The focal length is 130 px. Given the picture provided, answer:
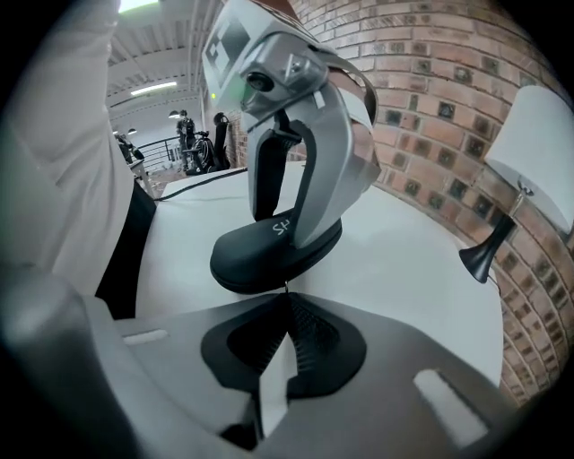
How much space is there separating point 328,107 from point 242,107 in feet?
0.32

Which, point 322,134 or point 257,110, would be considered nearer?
point 322,134

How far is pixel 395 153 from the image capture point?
30.8 centimetres

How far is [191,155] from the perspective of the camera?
1.32m

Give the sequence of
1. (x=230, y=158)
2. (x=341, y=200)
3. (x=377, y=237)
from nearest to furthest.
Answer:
(x=341, y=200), (x=377, y=237), (x=230, y=158)

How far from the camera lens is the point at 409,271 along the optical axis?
0.16 metres

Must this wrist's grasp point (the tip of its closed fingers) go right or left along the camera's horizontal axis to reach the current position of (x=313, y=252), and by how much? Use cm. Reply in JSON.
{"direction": "right", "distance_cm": 3.0}

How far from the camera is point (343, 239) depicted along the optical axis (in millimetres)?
205

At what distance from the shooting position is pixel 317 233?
10.3 cm

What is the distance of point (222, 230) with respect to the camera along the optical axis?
20.2 centimetres

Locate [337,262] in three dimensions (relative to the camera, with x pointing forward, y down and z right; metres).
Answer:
(0.172, 0.046, 0.064)

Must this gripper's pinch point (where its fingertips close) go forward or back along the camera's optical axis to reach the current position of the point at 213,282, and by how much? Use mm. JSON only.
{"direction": "forward", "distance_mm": 30}

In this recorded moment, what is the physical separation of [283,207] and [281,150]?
14.5 centimetres

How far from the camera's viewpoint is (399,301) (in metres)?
0.13

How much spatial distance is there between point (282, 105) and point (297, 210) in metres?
0.09

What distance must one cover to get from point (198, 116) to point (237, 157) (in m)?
2.88

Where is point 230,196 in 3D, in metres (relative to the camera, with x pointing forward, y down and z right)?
(0.290, -0.071, -0.134)

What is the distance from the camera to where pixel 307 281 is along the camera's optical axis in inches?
5.87

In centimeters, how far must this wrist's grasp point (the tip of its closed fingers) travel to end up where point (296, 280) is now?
4.5

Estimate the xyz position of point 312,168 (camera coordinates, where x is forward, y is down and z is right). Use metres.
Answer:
(0.081, -0.038, 0.015)

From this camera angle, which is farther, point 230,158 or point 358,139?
point 230,158

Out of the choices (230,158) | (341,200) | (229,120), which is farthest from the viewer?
(230,158)

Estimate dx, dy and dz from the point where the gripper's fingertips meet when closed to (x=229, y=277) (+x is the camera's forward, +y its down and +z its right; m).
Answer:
(-0.002, -0.012, -0.043)

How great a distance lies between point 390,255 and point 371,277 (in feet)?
0.21

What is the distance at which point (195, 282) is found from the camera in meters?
0.13

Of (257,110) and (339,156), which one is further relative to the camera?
(257,110)

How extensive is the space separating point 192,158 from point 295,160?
1.45 metres
